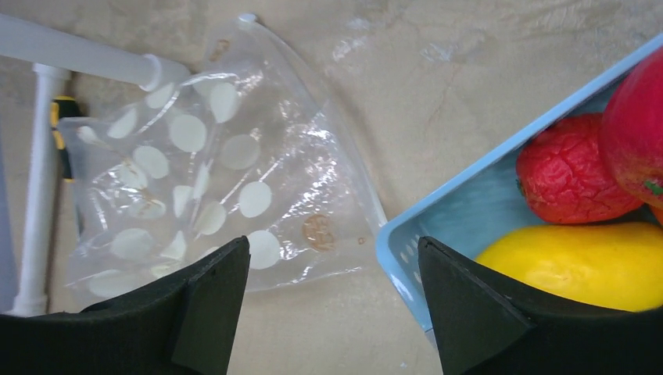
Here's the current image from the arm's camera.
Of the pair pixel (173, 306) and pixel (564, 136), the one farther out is pixel (564, 136).
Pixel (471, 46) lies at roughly 25.4 centimetres from the camera.
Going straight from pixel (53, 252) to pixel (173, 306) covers 52.5 centimetres.
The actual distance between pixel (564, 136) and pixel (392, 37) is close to 15.1 centimetres.
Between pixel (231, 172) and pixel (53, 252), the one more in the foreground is pixel (231, 172).
